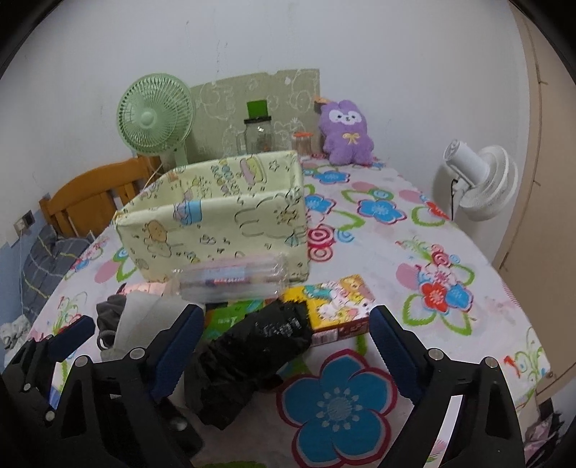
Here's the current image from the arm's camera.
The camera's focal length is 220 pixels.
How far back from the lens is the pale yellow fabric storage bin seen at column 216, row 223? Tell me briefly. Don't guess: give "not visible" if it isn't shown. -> Roughly 7.1 inches from the viewpoint.
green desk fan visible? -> yep
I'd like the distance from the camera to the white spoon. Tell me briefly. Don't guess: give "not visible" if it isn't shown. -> not visible
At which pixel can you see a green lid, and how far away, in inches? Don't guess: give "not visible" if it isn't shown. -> column 257, row 108, 18.4 inches
